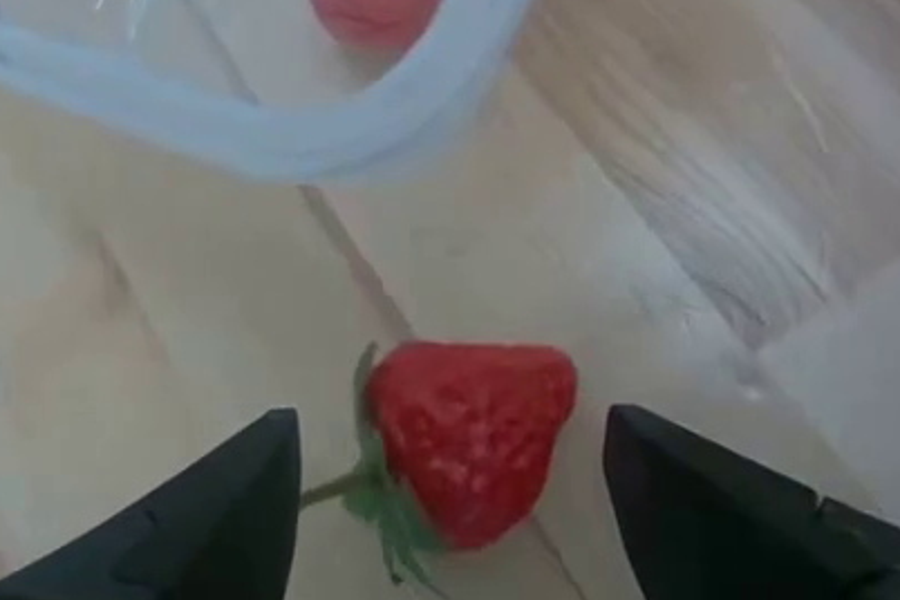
Q1. Tell me the up/down offset of the red strawberry at pixel [471, 428] relative to the end effector's line of sight in the wrist image. (Unit: millimetres) Format: JSON Use signs: + is down.
A1. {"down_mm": -5}

Q2. Find the depth of the red strawberry at pixel [471, 428]. (Unit: millimetres) Format: JSON
A2. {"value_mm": 101}

